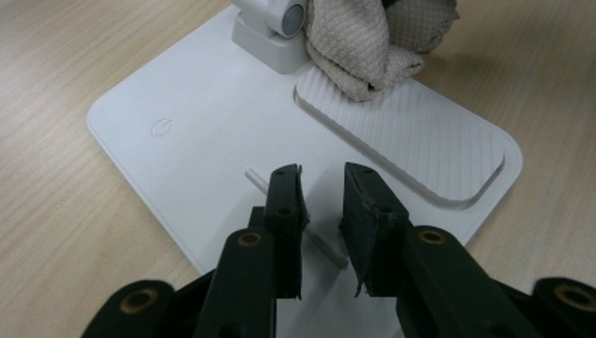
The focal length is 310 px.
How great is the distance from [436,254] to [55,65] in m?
0.240

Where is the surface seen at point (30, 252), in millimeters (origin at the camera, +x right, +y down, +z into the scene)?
(-117, 37, 133)

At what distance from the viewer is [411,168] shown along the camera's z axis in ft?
0.381

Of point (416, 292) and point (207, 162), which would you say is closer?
point (416, 292)

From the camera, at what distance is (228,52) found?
0.161 meters

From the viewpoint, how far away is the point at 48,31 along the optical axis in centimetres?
21.1

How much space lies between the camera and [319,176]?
0.406 feet

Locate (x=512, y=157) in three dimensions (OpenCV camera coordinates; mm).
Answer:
(83, -5, 116)

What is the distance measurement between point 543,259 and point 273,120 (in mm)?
122

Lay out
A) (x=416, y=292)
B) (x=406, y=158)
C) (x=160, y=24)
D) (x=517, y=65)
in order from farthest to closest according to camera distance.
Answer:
1. (x=160, y=24)
2. (x=517, y=65)
3. (x=406, y=158)
4. (x=416, y=292)

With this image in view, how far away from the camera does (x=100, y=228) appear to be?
136 mm

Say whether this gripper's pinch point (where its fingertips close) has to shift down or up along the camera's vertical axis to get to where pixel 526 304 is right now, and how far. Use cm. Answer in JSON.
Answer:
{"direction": "down", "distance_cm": 1.9}

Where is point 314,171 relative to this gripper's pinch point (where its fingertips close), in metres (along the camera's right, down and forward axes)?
(-0.003, -0.007, 0.012)

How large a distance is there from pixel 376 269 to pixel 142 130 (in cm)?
12.4

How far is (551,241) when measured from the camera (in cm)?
11.9

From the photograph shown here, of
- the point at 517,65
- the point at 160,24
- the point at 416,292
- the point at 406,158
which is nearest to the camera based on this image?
the point at 416,292

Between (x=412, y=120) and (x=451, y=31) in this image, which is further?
(x=451, y=31)

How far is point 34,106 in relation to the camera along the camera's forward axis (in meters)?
0.177

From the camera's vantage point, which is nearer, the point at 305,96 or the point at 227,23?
the point at 305,96

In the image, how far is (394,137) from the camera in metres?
0.123

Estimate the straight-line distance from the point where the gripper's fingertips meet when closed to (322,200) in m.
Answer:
0.005

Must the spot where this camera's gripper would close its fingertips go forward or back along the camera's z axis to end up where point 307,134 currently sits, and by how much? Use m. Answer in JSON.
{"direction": "forward", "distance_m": 0.020}

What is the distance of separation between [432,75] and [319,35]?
0.075m

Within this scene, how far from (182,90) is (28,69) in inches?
4.80

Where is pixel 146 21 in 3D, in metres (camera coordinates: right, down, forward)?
(-0.103, -0.101, 0.208)

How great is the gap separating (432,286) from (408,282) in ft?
0.048

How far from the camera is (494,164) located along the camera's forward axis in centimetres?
11.3
